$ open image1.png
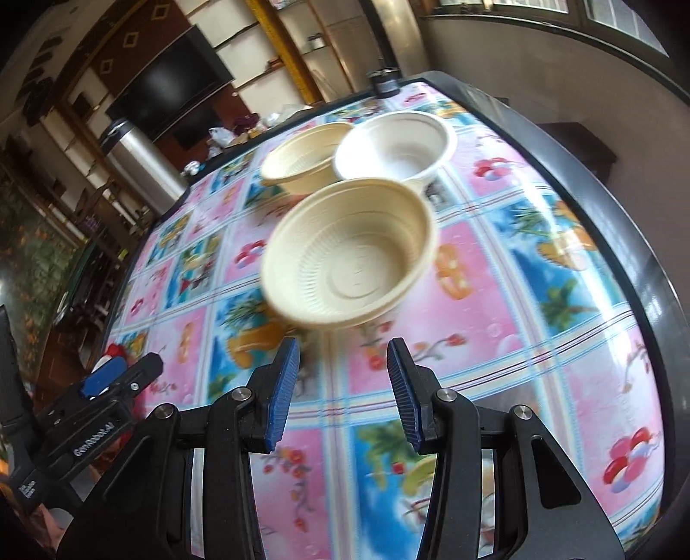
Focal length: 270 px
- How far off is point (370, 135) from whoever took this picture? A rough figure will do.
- 28 cm.
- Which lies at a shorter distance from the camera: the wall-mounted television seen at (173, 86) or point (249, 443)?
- Point (249, 443).
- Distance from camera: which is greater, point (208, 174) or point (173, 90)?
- Point (173, 90).
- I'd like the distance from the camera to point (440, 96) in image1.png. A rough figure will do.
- 37 cm.
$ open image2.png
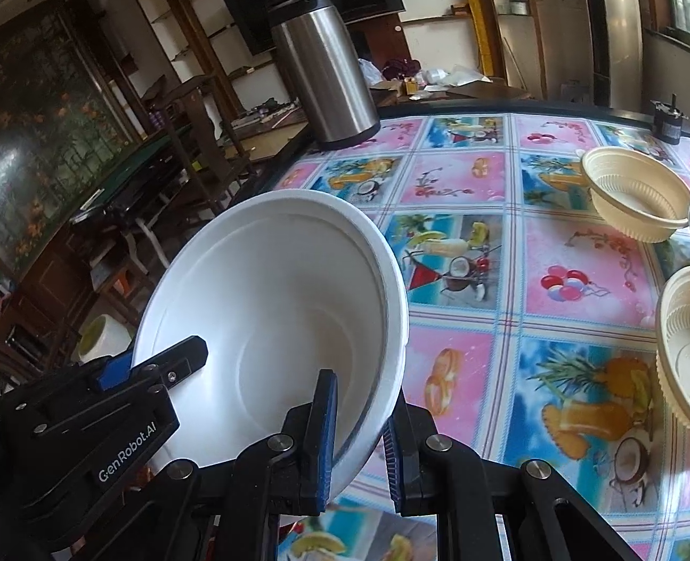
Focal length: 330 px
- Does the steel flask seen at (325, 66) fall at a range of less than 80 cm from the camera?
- Yes.
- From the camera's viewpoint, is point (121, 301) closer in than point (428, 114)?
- No.
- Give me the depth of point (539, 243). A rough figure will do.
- 27 cm.
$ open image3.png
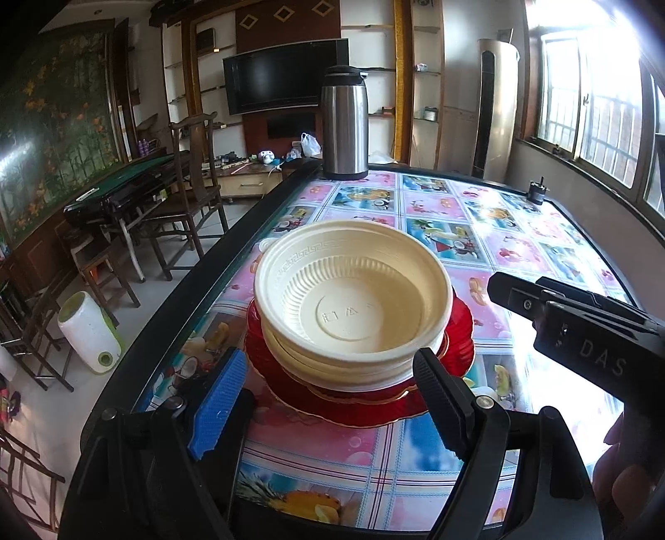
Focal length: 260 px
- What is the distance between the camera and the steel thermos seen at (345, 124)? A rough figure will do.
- 54 cm.
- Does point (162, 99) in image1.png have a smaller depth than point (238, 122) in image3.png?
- Yes.
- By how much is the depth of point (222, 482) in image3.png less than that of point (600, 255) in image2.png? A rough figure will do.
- 11 cm.
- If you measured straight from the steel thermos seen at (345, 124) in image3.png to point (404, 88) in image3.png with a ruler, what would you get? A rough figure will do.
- 186 cm.
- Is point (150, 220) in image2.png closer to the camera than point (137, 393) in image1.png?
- No.
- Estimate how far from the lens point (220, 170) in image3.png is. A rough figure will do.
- 228 cm.
